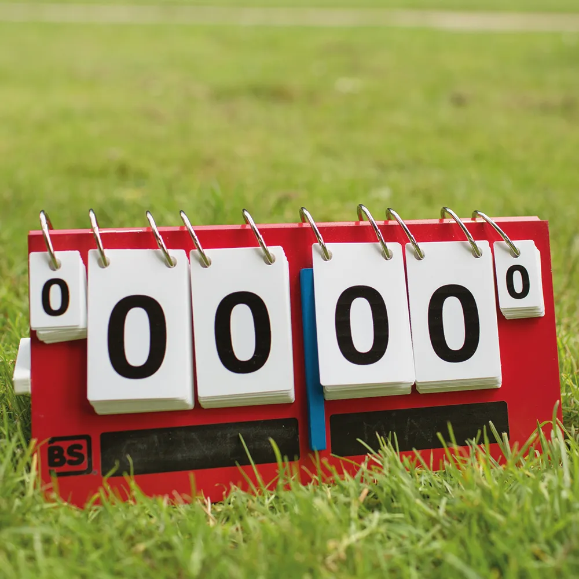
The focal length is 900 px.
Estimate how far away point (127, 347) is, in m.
0.624
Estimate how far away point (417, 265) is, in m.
0.658
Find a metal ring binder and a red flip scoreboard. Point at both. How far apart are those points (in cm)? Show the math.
Metal ring binder: pixel (47, 239), depth ≈ 62.1 cm
Red flip scoreboard: pixel (292, 428), depth ≈ 64.7 cm
Difference in the image plane ≈ 21.6 cm
Depth difference = 64.7 - 62.1 = 2.6 cm
Distance = √(difference in the image plane² + depth difference²) = √(21.6² + 2.6²) = 21.8 cm
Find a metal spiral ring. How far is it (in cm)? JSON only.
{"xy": [195, 240], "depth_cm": 63.4}
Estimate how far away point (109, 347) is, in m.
0.622
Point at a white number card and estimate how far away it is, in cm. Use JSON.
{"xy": [139, 333], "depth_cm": 62.7}
